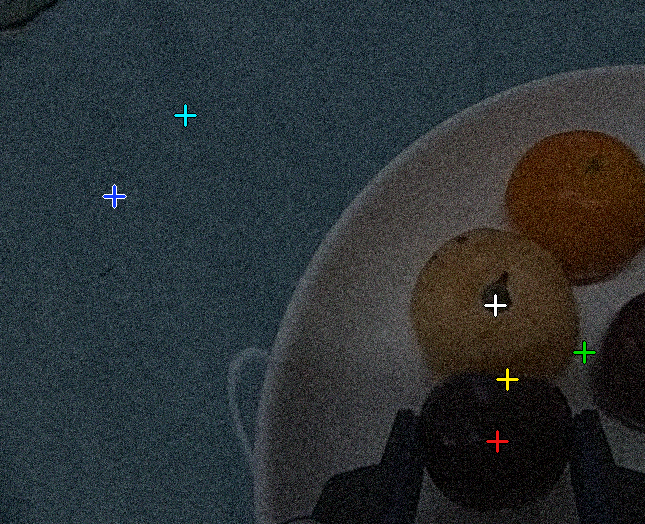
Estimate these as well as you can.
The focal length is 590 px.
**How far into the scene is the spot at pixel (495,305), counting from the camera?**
13.8 cm.

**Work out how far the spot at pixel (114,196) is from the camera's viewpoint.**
22.8 cm.

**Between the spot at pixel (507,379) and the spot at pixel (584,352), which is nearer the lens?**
The spot at pixel (507,379).

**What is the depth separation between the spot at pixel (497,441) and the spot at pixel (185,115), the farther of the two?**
14.0 cm.

